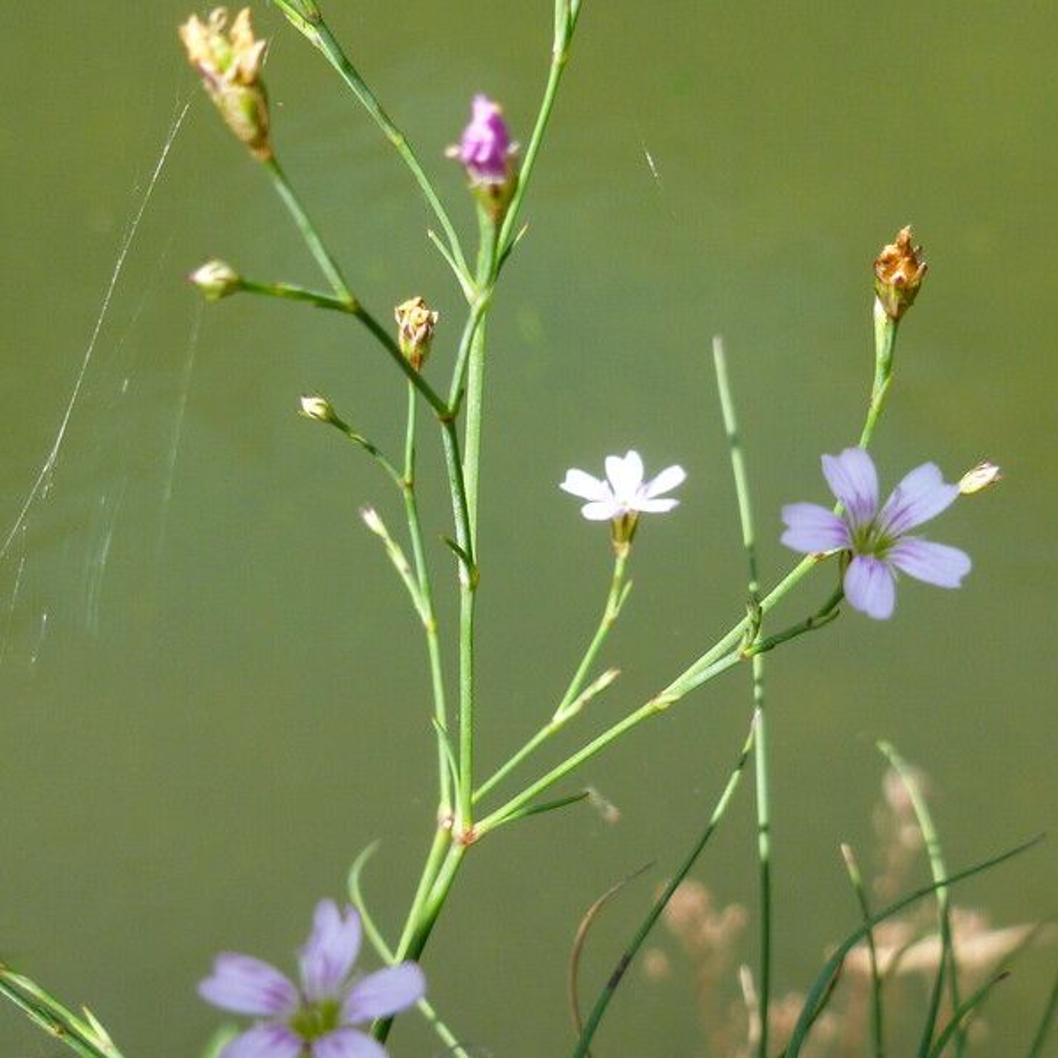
real distance the purple flower at (879, 529) to the thin green stem at (760, 700)	0.8in
true width of the purple flower at (879, 529)	0.4in
the thin green stem at (760, 700) camera depth	5.5in
closer to camera (the brown seed capsule at (231, 73) vs the white flower at (623, 489))	the brown seed capsule
